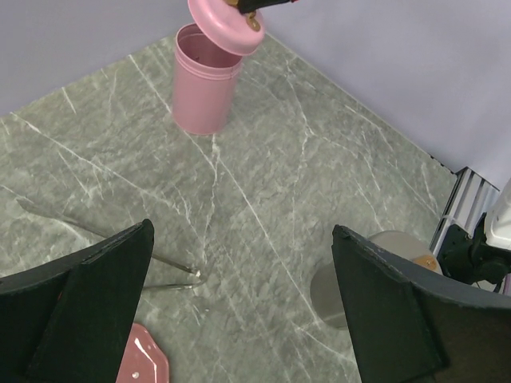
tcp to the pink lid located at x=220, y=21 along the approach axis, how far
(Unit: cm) 31.1 centimeters more.
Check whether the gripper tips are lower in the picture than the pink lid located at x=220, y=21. Yes.
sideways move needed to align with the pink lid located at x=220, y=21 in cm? Best guess: 3.8 centimeters left.
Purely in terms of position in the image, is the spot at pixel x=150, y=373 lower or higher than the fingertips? In the image, the spot at pixel x=150, y=373 appears lower than the fingertips.
